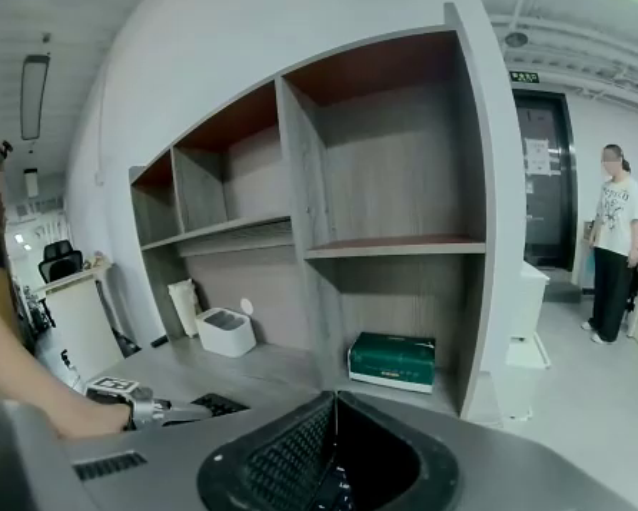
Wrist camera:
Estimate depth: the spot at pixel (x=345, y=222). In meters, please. 0.418
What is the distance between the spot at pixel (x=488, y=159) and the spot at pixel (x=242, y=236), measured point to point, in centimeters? 51.8
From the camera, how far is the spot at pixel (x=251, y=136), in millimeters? 487
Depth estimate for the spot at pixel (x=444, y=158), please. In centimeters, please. 31.6
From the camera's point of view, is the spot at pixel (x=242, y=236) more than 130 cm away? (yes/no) No
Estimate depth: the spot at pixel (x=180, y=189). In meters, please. 0.452
